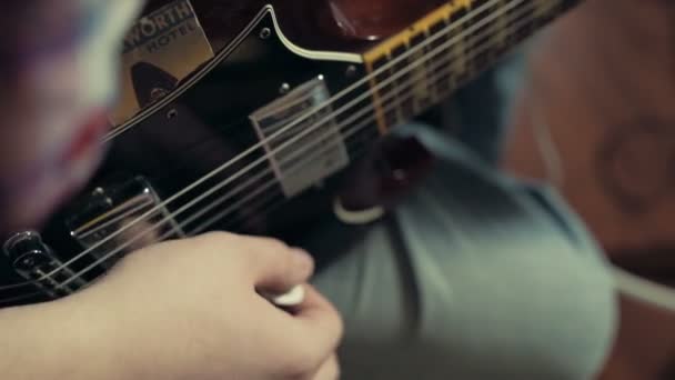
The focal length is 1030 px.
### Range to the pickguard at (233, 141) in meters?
approx. 0.489 m

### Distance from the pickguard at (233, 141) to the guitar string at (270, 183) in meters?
approx. 0.039 m

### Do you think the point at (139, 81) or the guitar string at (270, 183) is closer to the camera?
the point at (139, 81)

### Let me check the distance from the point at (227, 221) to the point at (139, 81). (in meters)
approx. 0.100 m

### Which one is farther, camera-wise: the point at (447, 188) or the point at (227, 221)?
the point at (447, 188)

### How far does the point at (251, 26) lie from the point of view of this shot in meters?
approx. 0.458 m

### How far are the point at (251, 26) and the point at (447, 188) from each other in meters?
approx. 0.209 m

